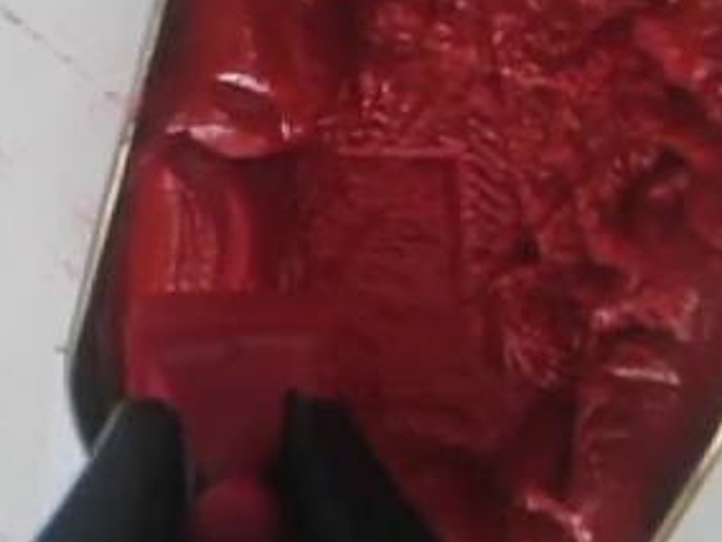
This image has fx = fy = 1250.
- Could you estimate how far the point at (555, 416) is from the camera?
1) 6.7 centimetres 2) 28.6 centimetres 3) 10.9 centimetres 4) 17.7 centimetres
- 4
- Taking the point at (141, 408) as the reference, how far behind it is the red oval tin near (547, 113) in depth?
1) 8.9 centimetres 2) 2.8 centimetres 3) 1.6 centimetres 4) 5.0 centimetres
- 4
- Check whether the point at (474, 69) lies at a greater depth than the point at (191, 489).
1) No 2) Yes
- 2
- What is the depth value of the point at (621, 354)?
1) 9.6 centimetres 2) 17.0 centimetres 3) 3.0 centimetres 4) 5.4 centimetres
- 2
